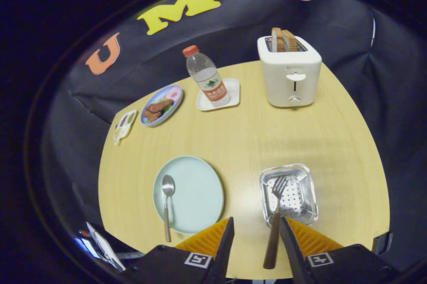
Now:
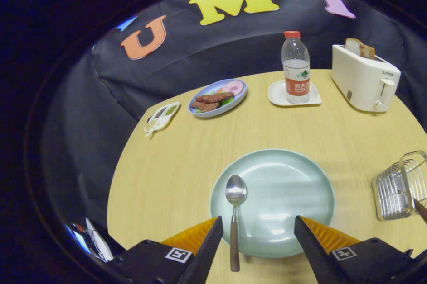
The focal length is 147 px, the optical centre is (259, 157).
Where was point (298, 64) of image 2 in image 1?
[205, 77]
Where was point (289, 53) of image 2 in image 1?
[194, 66]
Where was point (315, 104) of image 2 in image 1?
[233, 105]
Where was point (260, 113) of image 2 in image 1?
[189, 119]
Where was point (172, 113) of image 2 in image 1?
[131, 121]
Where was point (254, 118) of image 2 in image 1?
[183, 125]
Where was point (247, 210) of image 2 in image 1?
[177, 200]
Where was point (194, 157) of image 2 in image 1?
[146, 161]
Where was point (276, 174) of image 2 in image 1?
[190, 173]
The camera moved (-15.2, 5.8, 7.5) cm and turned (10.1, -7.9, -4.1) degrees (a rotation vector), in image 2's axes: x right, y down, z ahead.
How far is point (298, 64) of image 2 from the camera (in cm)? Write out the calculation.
Match in image 1: (205, 77)
Lens distortion: too large to triangulate
Depth ≈ 23.6 cm
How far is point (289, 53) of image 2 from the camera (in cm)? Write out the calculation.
Match in image 1: (194, 66)
Lens distortion: too large to triangulate
Depth ≈ 21.4 cm
